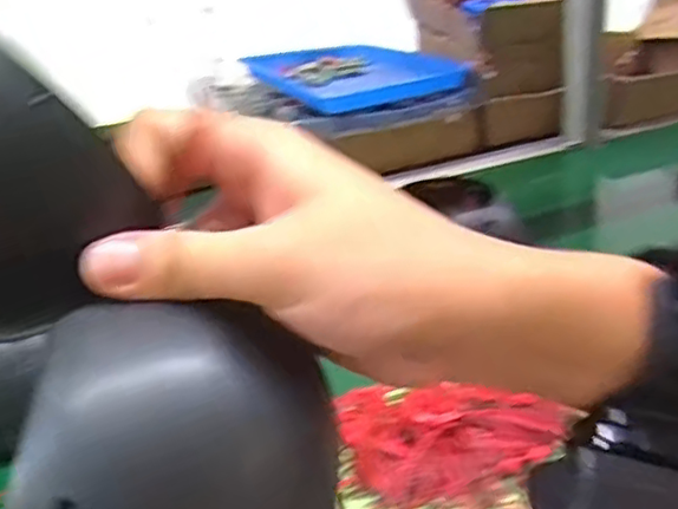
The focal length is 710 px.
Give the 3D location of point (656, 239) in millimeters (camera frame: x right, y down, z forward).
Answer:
(573, -28, 1289)

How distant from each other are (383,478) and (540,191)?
0.785 meters

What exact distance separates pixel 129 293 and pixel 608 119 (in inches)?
41.82

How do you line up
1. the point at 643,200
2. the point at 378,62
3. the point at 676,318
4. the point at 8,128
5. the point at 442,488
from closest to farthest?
the point at 8,128 → the point at 676,318 → the point at 442,488 → the point at 378,62 → the point at 643,200

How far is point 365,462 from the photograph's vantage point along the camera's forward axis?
0.371m

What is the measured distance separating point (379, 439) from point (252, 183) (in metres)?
0.220

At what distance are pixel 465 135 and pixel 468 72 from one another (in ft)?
0.288

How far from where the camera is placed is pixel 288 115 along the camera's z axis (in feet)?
3.254

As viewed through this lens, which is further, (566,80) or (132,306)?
(566,80)

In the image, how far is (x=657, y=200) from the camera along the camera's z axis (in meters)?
1.276

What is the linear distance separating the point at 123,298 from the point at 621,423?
0.149m

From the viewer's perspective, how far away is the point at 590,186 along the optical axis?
1052 millimetres

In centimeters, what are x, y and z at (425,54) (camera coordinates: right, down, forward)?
(13.5, -31.0, 110.7)

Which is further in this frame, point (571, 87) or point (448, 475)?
point (571, 87)

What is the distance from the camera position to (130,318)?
0.189 meters

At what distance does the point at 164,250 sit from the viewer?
0.625 feet

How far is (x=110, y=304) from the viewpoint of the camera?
192 millimetres

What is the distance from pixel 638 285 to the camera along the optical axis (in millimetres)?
205

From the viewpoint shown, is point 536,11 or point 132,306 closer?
point 132,306

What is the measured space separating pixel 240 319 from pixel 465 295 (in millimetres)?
63

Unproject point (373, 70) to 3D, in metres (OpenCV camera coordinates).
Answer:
(0.053, -0.283, 1.095)

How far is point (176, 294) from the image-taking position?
0.632 feet

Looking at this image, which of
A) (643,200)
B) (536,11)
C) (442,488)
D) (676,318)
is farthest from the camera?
(643,200)
